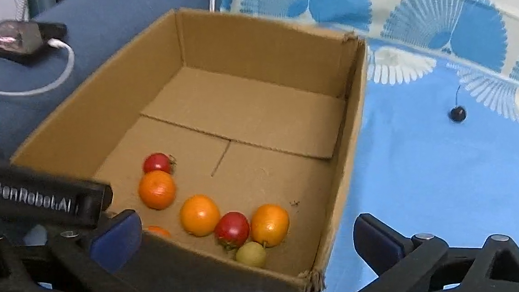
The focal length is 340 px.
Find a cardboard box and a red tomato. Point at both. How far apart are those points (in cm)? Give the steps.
Cardboard box: at (254, 105), depth ≈ 47.2 cm
Red tomato: at (232, 229), depth ≈ 30.2 cm
Difference in the image plane ≈ 12.7 cm
Depth difference = 47.2 − 30.2 = 17.0 cm
Straight-line distance = √(difference in the image plane² + depth difference²) = √(12.7² + 17.0²) = 21.2 cm
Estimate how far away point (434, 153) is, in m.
0.431
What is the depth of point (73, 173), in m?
0.342
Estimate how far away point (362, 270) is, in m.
0.314
